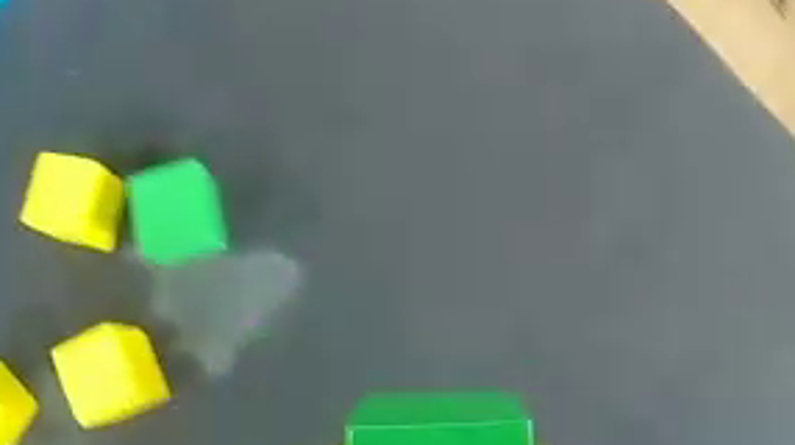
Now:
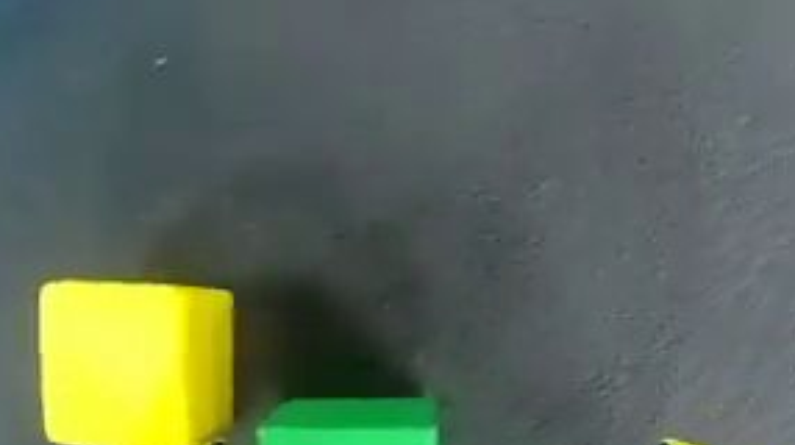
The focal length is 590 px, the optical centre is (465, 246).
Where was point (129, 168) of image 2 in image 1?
[69, 127]
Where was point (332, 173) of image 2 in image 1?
[160, 102]
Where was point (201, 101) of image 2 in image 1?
[99, 88]
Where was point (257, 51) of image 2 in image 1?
[121, 60]
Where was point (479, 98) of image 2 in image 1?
[220, 53]
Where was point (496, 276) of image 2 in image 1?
[235, 123]
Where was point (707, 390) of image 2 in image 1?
[350, 151]
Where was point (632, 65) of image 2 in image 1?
[288, 19]
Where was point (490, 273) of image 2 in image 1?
[233, 123]
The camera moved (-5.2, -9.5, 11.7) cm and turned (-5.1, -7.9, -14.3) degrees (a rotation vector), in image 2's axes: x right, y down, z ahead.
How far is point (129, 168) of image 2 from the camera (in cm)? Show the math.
In image 1: (69, 127)
Lens distortion: too large to triangulate
Estimated depth ≈ 11.6 cm
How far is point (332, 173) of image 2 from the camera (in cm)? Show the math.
In image 1: (160, 102)
Lens distortion: too large to triangulate
Estimated depth ≈ 11.6 cm
